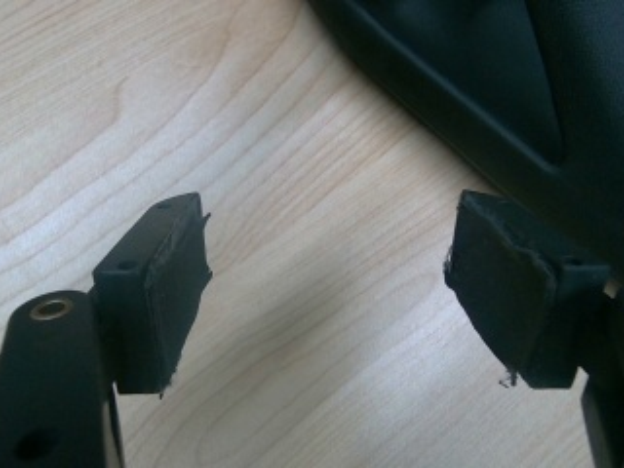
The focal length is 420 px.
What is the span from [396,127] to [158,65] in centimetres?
9.8

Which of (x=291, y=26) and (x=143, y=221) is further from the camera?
(x=291, y=26)

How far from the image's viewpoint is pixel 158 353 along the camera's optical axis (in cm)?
7.6

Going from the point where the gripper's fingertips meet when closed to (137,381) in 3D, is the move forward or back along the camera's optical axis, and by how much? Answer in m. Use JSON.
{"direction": "back", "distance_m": 0.031}

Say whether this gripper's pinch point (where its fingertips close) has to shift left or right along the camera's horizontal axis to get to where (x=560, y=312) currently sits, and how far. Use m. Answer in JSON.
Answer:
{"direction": "right", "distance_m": 0.041}

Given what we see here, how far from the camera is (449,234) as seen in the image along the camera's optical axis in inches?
6.40

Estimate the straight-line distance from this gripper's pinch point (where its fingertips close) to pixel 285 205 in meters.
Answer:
0.053

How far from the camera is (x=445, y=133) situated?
0.155 metres

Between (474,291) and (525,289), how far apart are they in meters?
0.018

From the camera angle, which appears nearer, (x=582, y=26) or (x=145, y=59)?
(x=582, y=26)

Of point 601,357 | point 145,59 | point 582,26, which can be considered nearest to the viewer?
point 601,357

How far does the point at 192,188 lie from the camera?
0.514 ft

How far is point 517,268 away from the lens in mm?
81

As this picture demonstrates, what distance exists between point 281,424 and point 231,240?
0.066 m

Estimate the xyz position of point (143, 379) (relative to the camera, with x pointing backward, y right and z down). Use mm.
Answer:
(-77, -31, 27)

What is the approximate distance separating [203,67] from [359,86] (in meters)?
0.063

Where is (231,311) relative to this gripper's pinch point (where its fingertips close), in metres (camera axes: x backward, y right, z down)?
(-0.041, -0.031, 0.032)

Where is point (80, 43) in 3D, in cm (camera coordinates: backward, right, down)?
(-16.5, -9.2, -7.6)

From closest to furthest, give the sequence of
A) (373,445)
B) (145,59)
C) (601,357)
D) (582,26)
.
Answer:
(601,357), (582,26), (373,445), (145,59)

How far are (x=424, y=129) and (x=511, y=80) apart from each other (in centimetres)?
3.7

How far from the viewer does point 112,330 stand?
0.244ft

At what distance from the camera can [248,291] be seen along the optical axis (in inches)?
5.93

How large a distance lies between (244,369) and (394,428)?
55mm

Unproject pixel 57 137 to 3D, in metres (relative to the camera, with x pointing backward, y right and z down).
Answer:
(-0.156, -0.096, -0.036)

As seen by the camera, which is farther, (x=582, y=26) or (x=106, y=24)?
(x=106, y=24)

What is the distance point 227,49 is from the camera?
0.559 ft

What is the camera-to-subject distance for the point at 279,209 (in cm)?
15.8
